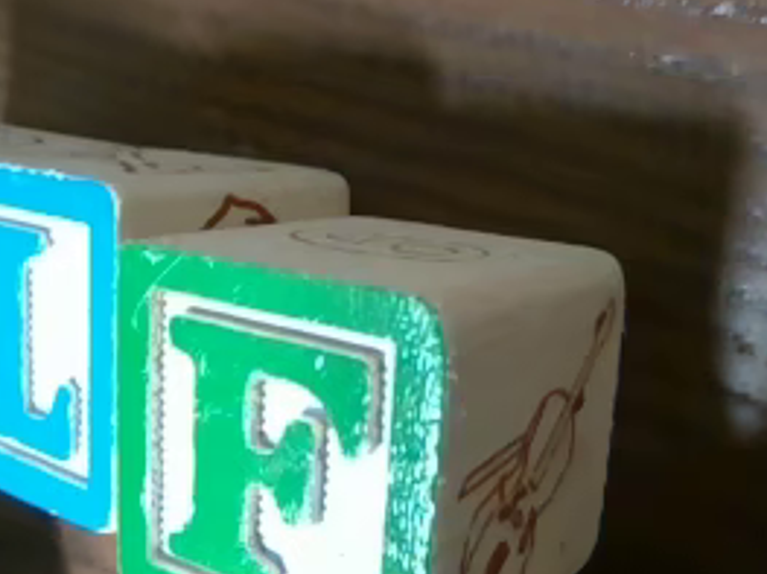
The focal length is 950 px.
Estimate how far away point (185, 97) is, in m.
0.108
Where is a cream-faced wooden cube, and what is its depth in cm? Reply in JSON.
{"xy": [371, 359], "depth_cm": 6.0}
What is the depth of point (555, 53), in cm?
8.3
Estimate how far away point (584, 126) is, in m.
0.082
